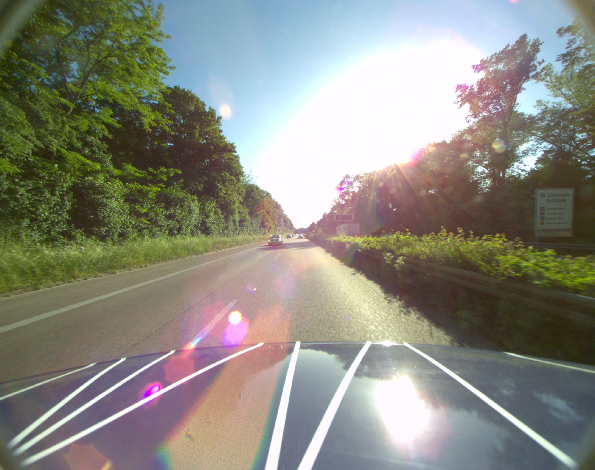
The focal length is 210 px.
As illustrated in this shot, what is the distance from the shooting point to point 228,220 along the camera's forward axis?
110ft

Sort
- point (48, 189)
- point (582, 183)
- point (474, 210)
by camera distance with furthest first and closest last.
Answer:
point (474, 210)
point (582, 183)
point (48, 189)

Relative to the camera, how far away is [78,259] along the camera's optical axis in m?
7.96

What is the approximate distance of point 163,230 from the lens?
18.7 meters

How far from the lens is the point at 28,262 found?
6.74m

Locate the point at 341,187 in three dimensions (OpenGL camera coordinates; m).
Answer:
(14.04, 16.04, -67.81)

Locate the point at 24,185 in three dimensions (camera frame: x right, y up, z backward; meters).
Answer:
(-13.52, 2.57, -10.31)

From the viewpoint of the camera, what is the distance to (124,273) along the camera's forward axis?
386 inches

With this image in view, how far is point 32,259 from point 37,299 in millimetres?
2031

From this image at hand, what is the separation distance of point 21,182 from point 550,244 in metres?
31.2

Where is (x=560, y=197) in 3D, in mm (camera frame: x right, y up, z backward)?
(18863, 2889, -15028)

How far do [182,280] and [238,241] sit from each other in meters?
21.1

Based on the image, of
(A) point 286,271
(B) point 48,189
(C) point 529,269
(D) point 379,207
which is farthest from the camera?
(D) point 379,207

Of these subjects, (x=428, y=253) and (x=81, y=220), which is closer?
(x=428, y=253)

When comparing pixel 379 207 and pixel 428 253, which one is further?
pixel 379 207

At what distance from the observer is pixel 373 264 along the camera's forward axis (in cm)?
885

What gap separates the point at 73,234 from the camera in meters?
12.0

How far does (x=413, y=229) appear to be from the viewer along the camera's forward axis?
35.5 m

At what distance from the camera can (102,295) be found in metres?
6.20

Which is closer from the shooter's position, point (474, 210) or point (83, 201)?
point (83, 201)

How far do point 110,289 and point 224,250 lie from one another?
52.5 ft

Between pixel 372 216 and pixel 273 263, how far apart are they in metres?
47.4

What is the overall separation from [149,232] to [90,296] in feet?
41.1
